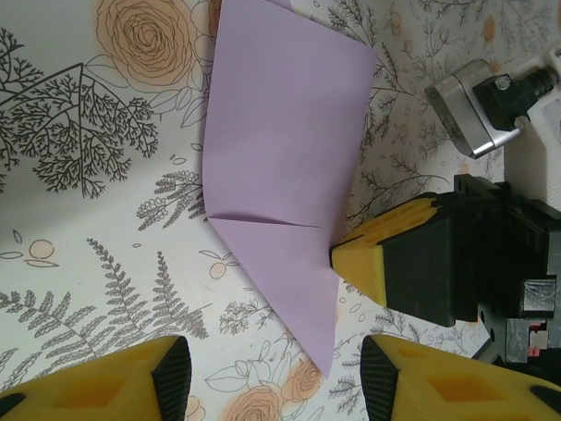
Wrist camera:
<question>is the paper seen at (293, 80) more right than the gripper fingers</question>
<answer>yes</answer>
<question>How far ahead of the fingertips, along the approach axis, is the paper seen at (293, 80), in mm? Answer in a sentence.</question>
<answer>For the fingertips to be even with the paper seen at (293, 80), the arm must advance 128 millimetres.</answer>
